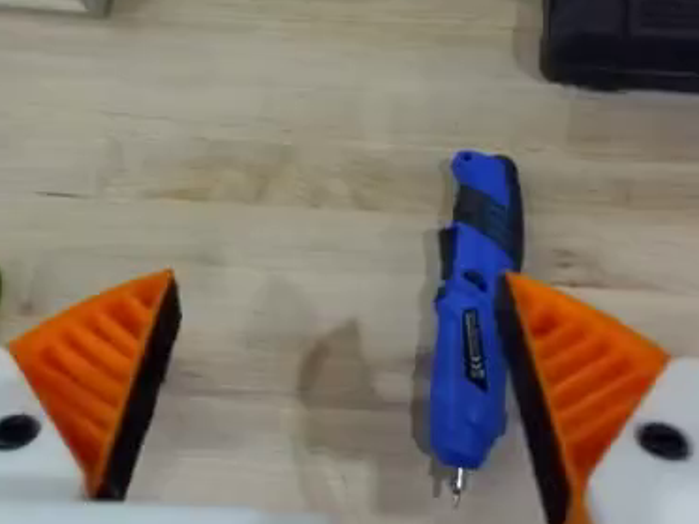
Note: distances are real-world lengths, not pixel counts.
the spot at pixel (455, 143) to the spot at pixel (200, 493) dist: 29.8 cm
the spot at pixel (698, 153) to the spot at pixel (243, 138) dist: 32.2 cm
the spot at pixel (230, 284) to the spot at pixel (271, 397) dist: 8.3 cm
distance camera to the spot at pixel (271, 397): 46.3 cm
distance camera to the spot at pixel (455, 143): 49.6 cm
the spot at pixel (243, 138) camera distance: 49.9 cm
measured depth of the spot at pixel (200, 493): 45.2 cm
